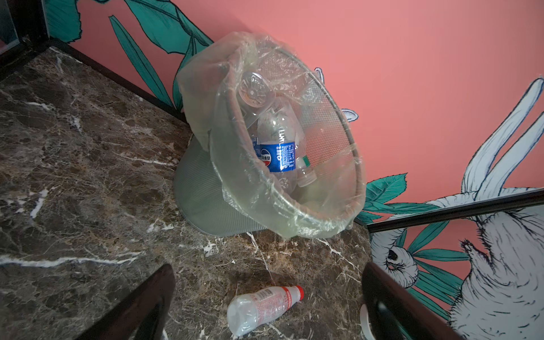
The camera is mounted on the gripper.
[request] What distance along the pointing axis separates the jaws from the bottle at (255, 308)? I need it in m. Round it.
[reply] ~0.14 m
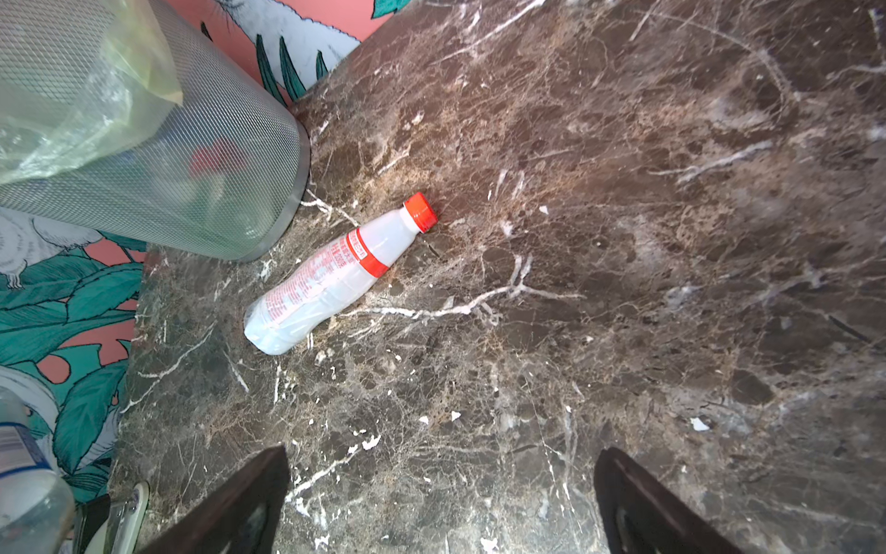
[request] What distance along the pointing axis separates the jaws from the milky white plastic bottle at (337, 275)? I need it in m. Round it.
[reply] ~0.18 m
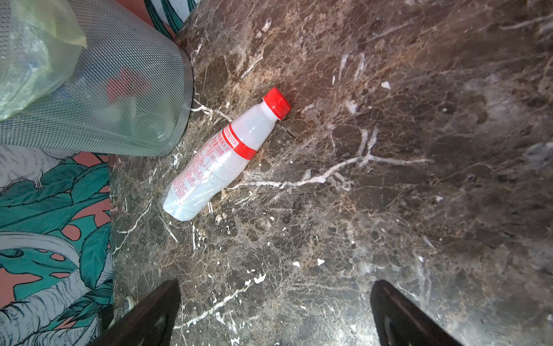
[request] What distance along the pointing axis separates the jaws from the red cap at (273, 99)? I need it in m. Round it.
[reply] ~0.16 m
